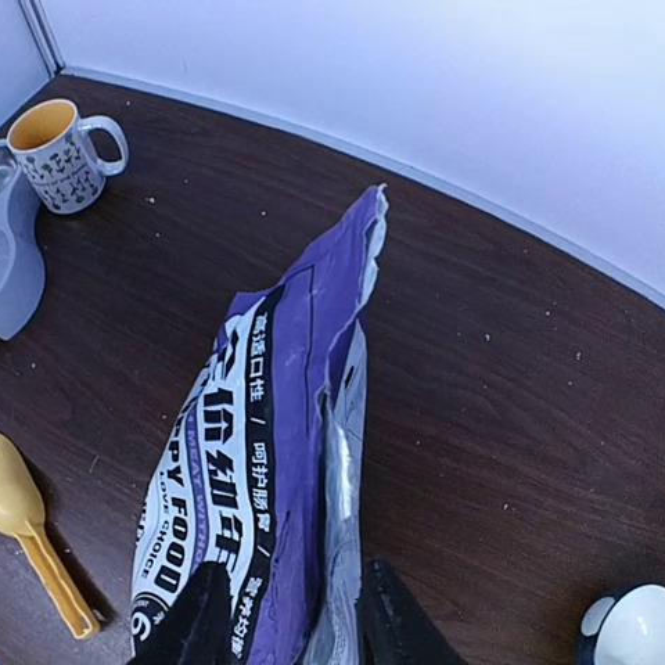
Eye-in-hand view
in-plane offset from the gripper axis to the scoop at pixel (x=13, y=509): Left by 25.0 cm, down by 20.4 cm
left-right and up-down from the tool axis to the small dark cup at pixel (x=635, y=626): Right by 31.4 cm, down by 27.4 cm
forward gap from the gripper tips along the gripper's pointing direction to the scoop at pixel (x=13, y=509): 19.6 cm
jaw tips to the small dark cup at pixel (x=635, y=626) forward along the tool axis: 9.1 cm
